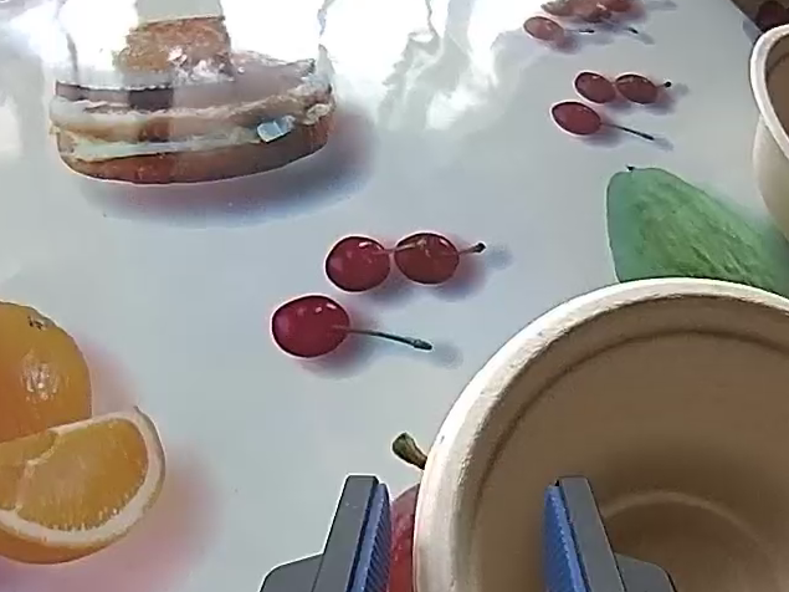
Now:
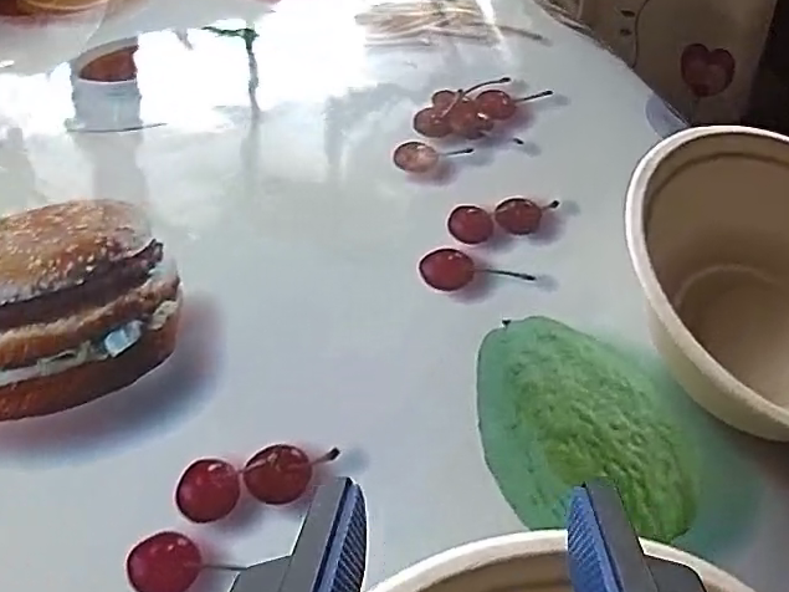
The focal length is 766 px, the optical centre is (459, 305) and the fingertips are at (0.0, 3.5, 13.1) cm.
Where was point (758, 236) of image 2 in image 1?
out of view
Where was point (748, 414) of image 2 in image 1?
out of view
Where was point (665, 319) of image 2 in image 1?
out of view
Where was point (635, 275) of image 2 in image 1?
[762, 120]
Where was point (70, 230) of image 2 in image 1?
[221, 38]
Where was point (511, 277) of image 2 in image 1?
[632, 134]
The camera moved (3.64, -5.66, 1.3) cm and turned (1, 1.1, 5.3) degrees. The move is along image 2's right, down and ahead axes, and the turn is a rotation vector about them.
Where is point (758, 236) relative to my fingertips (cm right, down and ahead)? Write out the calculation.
Match in image 1: out of view, so can't triangulate
Estimated depth ≈ 28.4 cm
Right of the camera ≈ 11.7 cm
Down from the camera ≈ -2.7 cm
Offset = (right, down, depth) - fingertips = (11.7, -2.7, 28.4) - (0.0, 3.5, 13.1) = (11.7, -6.2, 15.3) cm
Would closing now pinch that exact spot? no
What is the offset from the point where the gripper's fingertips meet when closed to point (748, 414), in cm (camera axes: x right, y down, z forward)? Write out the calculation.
Match in image 1: out of view, so can't triangulate
Estimated depth ≈ 21.2 cm
Right of the camera ≈ 8.5 cm
Down from the camera ≈ 3.2 cm
Offset = (right, down, depth) - fingertips = (8.5, 3.2, 21.2) - (0.0, 3.5, 13.1) = (8.5, -0.3, 8.1) cm
Would closing now pinch that exact spot? no
